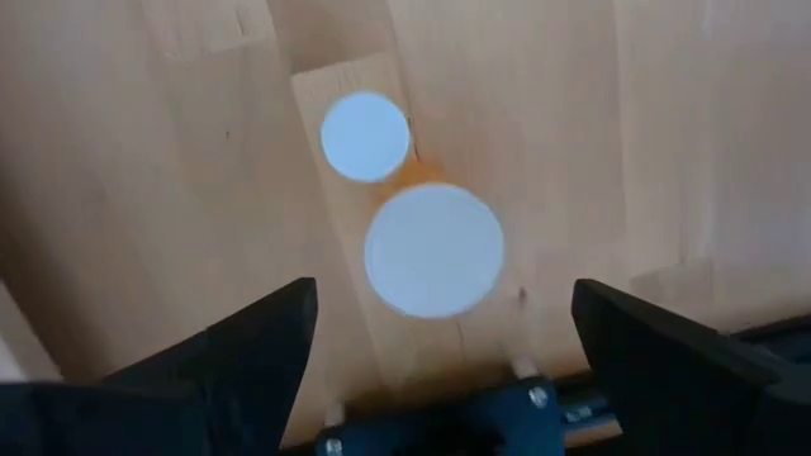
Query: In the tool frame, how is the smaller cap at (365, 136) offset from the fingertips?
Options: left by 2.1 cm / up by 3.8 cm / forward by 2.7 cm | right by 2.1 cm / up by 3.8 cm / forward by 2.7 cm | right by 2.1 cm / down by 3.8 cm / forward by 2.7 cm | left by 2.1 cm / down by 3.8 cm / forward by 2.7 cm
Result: left by 2.1 cm / up by 3.8 cm / forward by 2.7 cm
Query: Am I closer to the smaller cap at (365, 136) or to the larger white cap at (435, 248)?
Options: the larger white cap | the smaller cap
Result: the larger white cap
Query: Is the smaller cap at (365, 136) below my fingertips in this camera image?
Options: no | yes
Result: no
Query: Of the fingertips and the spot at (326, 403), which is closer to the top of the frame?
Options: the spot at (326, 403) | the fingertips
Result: the fingertips
